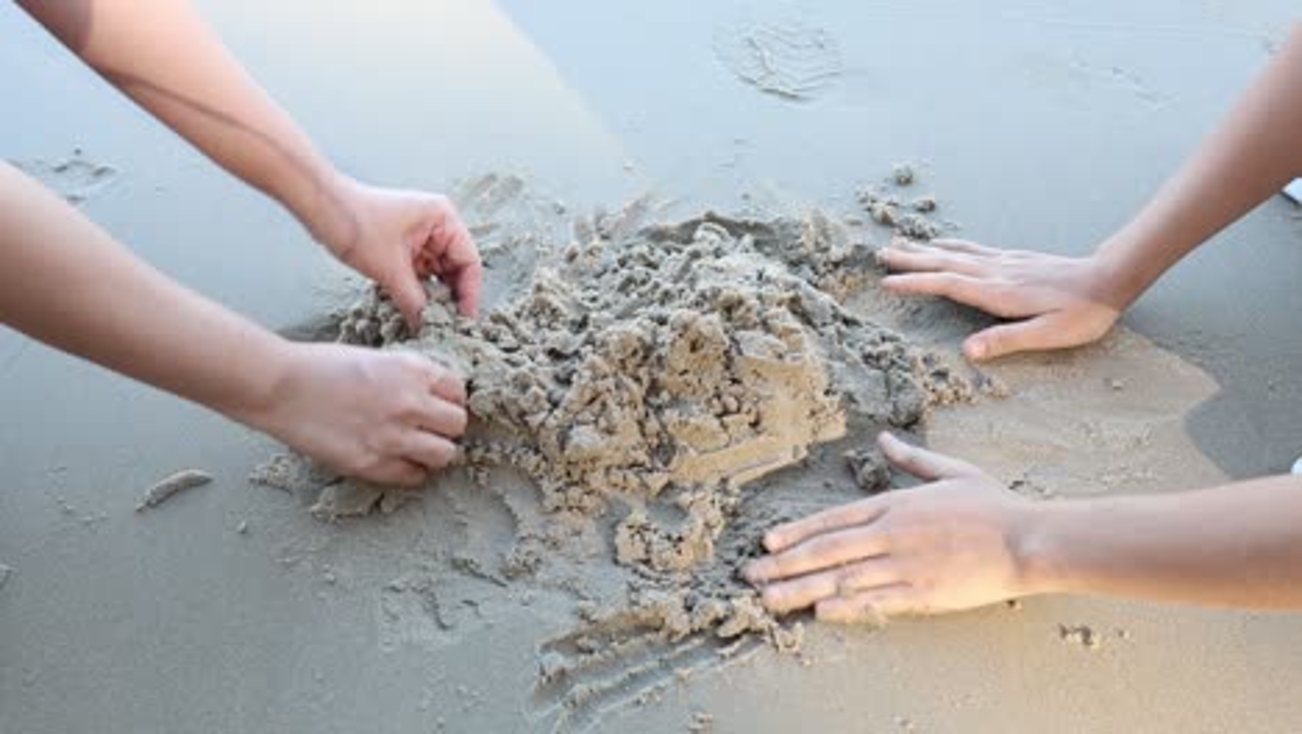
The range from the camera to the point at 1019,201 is 142 cm.
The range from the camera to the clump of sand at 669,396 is 119 cm.
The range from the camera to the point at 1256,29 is 162 cm.
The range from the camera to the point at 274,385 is 110 cm.
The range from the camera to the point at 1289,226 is 142 cm.
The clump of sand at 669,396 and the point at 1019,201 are 37 cm apart.
